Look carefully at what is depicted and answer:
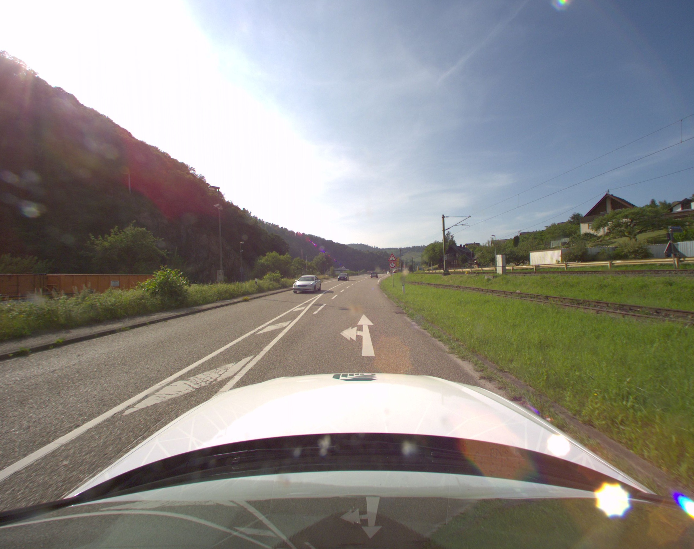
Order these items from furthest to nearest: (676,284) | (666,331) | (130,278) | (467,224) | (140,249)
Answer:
(467,224), (140,249), (130,278), (676,284), (666,331)

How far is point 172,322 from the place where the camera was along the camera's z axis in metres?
8.09

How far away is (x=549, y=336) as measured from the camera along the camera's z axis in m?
4.72

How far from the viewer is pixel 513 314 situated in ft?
23.4

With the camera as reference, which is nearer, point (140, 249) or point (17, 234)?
point (140, 249)

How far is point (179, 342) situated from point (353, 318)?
4718mm

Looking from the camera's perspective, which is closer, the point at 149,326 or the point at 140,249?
the point at 149,326

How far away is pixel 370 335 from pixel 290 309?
5366 mm

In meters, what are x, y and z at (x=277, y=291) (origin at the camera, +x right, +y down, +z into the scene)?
(-5.51, 1.34, 20.83)

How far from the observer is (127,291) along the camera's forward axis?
390 inches

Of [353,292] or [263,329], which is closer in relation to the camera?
[263,329]

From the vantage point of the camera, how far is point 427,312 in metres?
8.37

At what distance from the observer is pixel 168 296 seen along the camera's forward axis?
37.4ft

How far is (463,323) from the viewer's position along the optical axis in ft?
20.7

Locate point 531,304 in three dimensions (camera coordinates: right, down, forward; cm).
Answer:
(580, 92, 814)

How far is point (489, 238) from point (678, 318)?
55813 millimetres

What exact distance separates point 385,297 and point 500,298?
21.9 feet

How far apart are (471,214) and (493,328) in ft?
104

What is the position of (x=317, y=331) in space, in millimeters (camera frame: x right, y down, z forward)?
(-728, 1425, 6621)

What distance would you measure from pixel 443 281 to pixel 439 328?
23.4 metres

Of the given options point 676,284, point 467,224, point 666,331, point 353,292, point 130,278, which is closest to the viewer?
point 666,331

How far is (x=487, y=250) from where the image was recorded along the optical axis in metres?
53.0

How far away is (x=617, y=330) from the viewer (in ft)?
15.6
